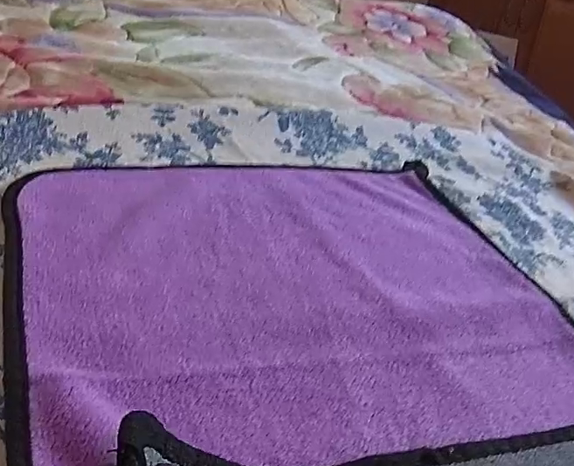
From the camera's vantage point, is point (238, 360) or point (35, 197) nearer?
point (238, 360)

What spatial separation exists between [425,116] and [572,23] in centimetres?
99.4

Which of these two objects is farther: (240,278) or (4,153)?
(4,153)

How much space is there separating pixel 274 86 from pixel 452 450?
1.566 ft

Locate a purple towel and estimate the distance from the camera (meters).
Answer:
(273, 300), 0.296 meters

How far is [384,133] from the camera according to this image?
0.542 meters

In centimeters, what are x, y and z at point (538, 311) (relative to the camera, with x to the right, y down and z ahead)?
(13.8, 3.7, 33.3)

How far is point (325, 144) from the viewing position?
0.499 meters

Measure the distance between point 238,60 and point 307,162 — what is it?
293 mm

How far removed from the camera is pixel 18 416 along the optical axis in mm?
201

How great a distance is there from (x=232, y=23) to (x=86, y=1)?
18.9 centimetres

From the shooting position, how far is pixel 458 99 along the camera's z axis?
77.3 cm

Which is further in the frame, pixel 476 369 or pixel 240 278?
pixel 240 278

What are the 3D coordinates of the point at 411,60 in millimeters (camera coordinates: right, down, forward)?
(179, -238, 870)

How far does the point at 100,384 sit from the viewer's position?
0.225 metres

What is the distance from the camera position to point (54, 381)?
215 mm

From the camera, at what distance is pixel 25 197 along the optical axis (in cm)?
33.5

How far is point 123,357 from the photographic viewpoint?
0.790 ft
